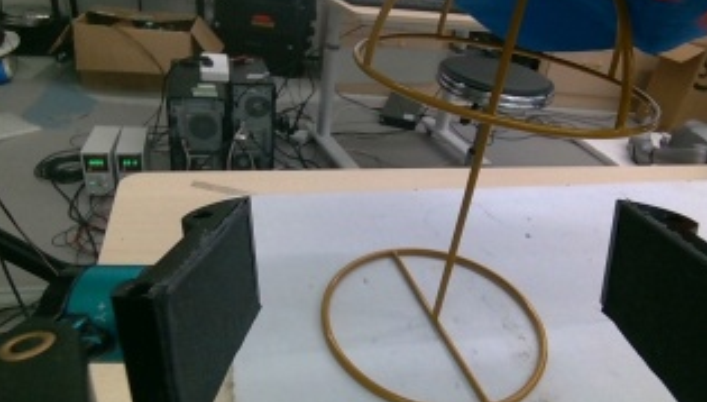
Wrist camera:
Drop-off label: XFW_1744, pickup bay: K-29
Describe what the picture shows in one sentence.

Two black gripper jaws are open around a gold wire stand on a white-covered table, with a cluttered lab of computers, cables, boxes and a stool behind it.

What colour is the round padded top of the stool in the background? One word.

Black

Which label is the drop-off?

The drop-off label is XFW_1744.

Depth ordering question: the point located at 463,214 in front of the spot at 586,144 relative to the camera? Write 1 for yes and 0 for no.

1

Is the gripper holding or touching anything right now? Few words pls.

No, the jaws are empty.

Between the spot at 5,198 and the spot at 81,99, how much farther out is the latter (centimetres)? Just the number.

72

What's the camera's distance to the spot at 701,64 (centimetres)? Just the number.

252

